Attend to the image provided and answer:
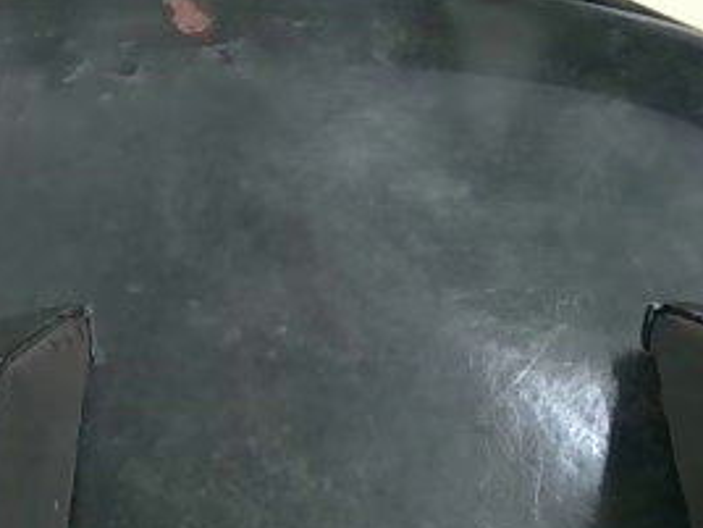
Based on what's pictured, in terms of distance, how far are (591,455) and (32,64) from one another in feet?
0.276

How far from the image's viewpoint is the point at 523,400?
0.109 metres

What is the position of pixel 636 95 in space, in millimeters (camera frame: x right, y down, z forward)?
(35, -21, 131)

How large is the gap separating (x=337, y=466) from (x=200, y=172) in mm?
41

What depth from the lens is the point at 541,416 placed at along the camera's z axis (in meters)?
0.108

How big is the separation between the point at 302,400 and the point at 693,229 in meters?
0.050

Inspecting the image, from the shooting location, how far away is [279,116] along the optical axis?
0.426 feet

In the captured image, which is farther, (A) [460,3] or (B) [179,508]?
(A) [460,3]

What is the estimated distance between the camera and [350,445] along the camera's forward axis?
0.344 ft

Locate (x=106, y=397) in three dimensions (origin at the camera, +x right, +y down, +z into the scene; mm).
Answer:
(-26, 14, 107)

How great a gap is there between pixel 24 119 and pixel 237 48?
0.029 metres

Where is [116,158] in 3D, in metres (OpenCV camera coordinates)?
(-0.029, -0.013, 0.126)

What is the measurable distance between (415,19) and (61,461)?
2.88 inches

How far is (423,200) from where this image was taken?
0.123 meters

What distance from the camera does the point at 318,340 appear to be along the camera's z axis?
112 mm

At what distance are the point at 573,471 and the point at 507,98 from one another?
50 mm

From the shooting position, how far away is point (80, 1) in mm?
136

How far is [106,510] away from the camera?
9.9 centimetres

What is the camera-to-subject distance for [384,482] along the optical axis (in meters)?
0.103
